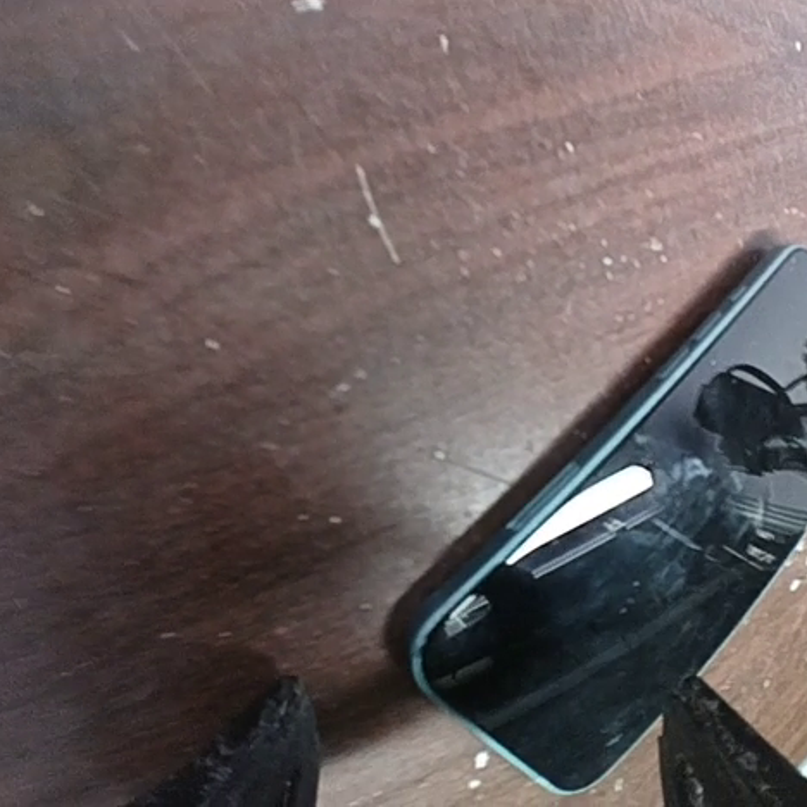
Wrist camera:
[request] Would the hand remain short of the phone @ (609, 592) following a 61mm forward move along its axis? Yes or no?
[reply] no
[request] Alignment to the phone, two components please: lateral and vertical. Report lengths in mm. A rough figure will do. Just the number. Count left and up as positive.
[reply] -26, +1
